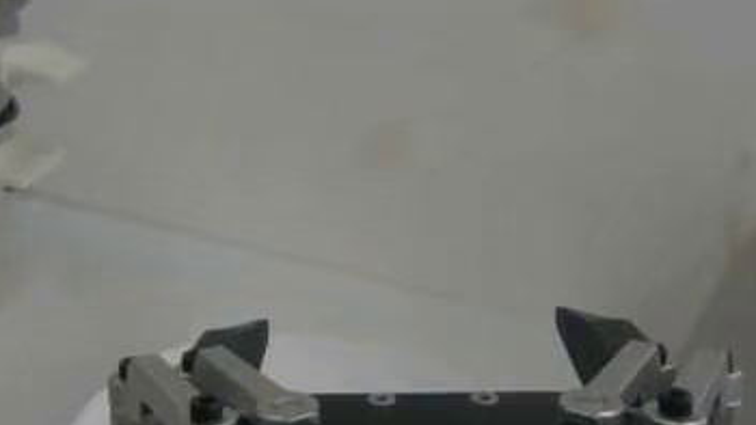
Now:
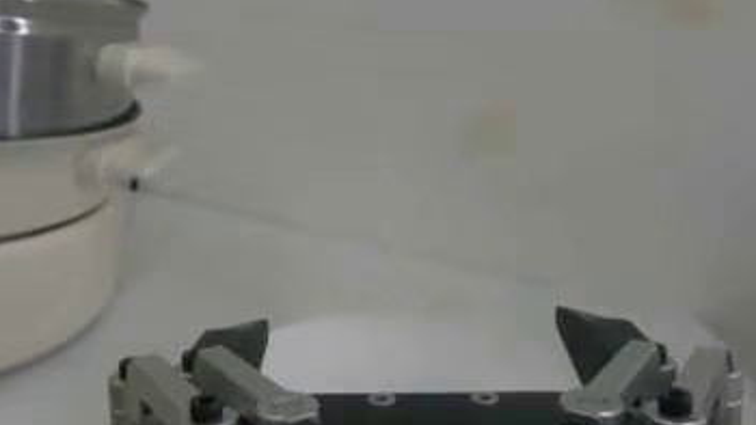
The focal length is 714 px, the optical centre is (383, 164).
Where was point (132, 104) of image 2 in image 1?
[9, 105]
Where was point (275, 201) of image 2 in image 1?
[165, 209]
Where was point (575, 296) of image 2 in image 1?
[470, 307]
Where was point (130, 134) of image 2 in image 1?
[5, 139]
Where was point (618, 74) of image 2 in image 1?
[517, 89]
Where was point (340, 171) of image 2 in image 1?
[235, 178]
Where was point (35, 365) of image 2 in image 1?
out of view
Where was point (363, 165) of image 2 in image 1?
[260, 172]
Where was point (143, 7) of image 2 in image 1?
out of view
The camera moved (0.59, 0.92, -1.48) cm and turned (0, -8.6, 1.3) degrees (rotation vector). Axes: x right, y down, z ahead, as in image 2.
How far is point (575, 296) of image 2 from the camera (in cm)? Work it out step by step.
In image 1: (470, 307)
Lens distortion: small
Without the rotation = (470, 307) rotated by (0, 8.6, -1.3) degrees = (585, 308)
Disparity in y = 308 − 296 = 12 px
Pixels from centre = 308 − 164 = 144 px
Depth = (focal length × move down − pixels from centre × move ahead) / disparity = (714 × 0.92 − 144 × (-1.48)) / 12 = (656.88 − (-213.12)) / 12 = 870 / 12 = 72.5 cm
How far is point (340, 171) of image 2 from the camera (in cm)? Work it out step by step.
In image 1: (235, 178)
Lens distortion: small
Without the rotation = (235, 178) rotated by (0, 8.6, -1.3) degrees = (345, 180)
Disparity in y = 180 − 171 = 9 px, too small to triangulate
Depth ≈ 74.3 cm
